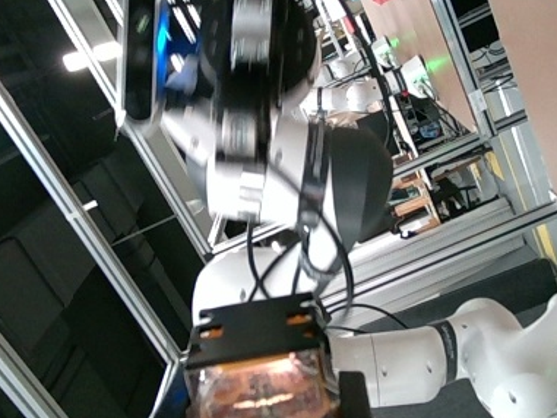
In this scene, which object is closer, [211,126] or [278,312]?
[278,312]

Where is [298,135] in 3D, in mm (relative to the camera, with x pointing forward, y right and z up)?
(420, 16, 55)

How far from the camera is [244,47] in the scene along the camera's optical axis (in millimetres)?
331

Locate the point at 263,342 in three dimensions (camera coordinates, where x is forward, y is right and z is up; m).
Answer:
(0.138, -0.003, -0.032)

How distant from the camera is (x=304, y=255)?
0.481 metres

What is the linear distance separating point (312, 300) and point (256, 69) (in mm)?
210

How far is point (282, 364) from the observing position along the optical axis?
132 mm

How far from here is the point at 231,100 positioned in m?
0.346

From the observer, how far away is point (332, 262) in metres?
0.471

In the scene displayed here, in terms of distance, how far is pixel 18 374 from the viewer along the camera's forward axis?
1.042 metres

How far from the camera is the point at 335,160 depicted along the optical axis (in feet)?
1.393

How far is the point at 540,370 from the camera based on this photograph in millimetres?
725

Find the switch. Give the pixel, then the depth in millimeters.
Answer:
[262, 392], 132 millimeters

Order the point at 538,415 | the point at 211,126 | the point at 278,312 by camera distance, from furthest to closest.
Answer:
the point at 538,415 > the point at 211,126 > the point at 278,312

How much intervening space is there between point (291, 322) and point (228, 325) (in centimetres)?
1.7

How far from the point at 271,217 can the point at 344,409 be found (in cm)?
31.1

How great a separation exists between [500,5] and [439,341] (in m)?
0.811
